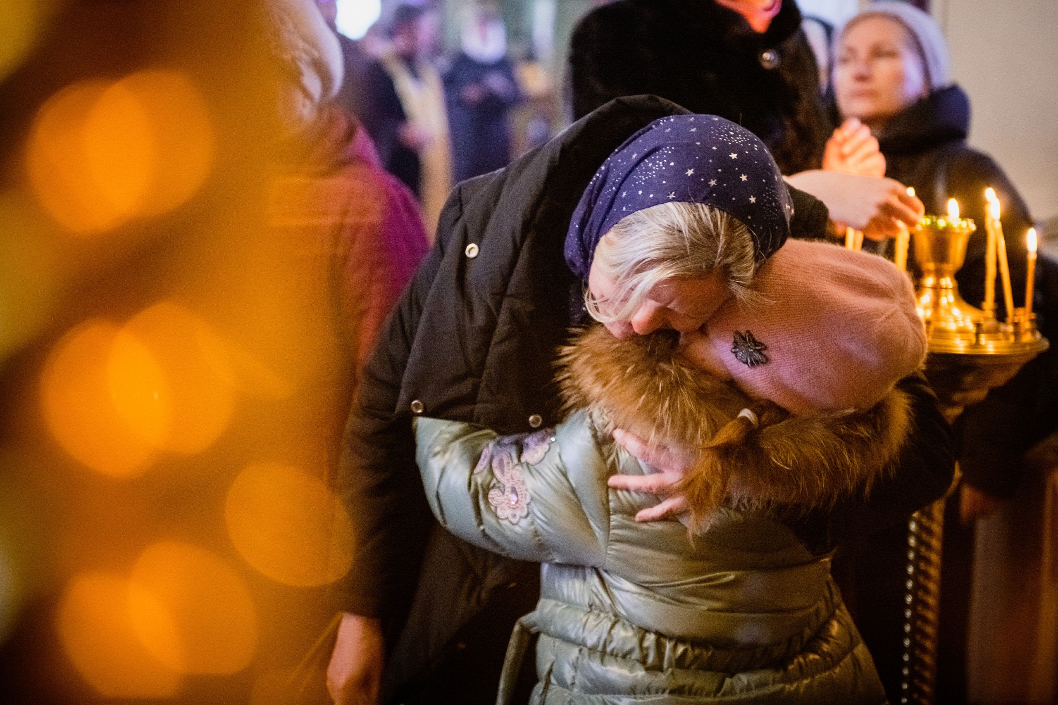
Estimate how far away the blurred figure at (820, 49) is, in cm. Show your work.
Edges: (803, 14), (827, 95)
Physical size ≈ 20.9 cm
Size in the image = √((827 − 803)² + (95 − 14)²) = 84 px
Focal length ≈ 740 px
Depth = focal length × physical size ÷ size in the image = 740 × 20.9 ÷ 84 = 184.1 cm
